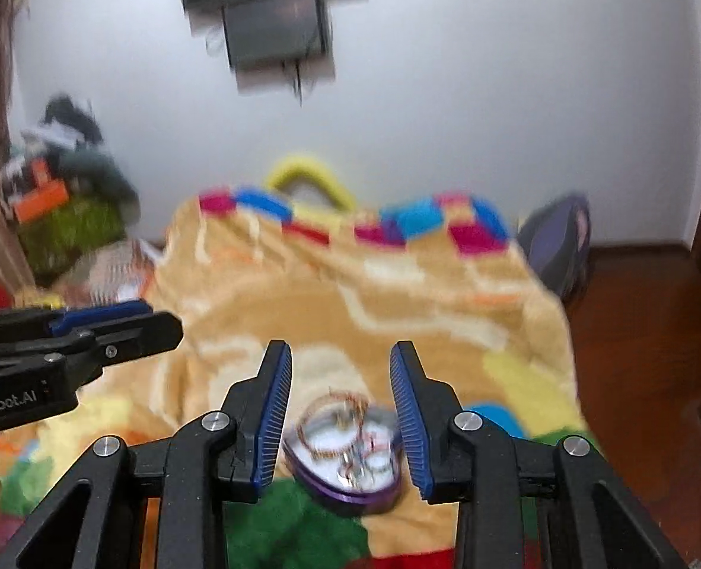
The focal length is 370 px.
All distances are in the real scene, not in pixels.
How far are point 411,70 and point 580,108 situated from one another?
750 millimetres

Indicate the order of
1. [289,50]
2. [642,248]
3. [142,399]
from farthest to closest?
1. [642,248]
2. [289,50]
3. [142,399]

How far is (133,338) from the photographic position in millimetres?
128

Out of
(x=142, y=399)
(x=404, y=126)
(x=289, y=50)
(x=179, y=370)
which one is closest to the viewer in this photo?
(x=142, y=399)

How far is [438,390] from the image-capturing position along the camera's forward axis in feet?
0.309

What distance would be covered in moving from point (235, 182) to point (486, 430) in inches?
64.77

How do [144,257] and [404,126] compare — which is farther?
[404,126]

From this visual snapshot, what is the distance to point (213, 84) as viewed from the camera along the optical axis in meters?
1.306

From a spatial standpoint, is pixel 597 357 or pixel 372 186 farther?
pixel 372 186

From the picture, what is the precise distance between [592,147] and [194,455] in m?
1.756

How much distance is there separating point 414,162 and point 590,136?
82.3 centimetres

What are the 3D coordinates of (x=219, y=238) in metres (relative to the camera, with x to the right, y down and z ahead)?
(-0.272, -0.094, 0.726)

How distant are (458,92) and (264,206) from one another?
947mm

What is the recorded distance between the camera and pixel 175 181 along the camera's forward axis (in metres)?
1.563

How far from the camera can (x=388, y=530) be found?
22.6cm

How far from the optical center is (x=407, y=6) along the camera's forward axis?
108.1 centimetres

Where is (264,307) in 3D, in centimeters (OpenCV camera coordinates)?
(-11.3, 3.1, 47.2)

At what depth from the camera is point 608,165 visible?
4.286 feet

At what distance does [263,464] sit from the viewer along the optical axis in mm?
75

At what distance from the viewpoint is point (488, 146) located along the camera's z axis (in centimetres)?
135.0

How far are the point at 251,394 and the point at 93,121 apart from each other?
199.9 cm

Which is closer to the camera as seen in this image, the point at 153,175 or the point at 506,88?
the point at 506,88

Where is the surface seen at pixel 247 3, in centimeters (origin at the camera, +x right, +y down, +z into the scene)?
(-38.5, -106.4, 104.9)
